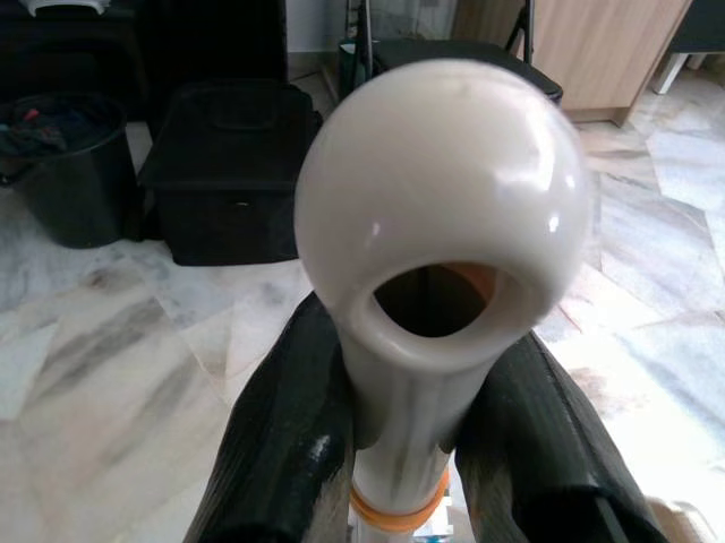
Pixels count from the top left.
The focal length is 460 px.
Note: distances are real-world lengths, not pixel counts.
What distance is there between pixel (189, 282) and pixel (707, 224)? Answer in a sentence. The distance is about 145.6 cm.
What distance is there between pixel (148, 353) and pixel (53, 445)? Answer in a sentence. The distance is about 20.9 cm.
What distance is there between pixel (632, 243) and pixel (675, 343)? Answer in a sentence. The distance is about 33.1 cm.
